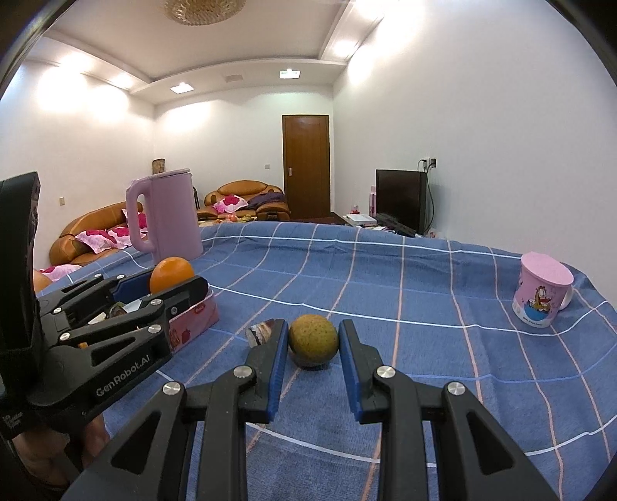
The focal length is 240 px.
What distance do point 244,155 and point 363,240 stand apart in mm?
4265

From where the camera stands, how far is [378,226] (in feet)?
6.801

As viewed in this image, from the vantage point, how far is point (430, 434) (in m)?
0.111

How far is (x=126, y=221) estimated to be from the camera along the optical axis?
2.462 m

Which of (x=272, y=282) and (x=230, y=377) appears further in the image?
(x=272, y=282)

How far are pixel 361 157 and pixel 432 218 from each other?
5.597ft

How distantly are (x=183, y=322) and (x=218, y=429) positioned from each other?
0.226 m

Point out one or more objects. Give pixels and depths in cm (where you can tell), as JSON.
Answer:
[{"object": "pink cup", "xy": [542, 295]}, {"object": "yellow-green fruit", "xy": [312, 341], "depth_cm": 11.0}]

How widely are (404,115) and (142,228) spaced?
3.251 m

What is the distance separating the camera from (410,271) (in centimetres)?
38.3

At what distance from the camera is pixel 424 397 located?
0.065 meters

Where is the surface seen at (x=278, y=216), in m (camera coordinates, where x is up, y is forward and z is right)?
(0.719, 3.418, -0.482)

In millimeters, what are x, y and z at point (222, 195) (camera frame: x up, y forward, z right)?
(1181, 3717, -1516)

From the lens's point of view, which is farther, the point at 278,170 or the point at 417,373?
the point at 278,170

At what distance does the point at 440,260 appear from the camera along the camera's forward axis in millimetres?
370

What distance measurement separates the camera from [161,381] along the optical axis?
7.21 inches

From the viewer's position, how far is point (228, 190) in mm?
3731

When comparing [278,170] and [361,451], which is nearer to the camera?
[361,451]
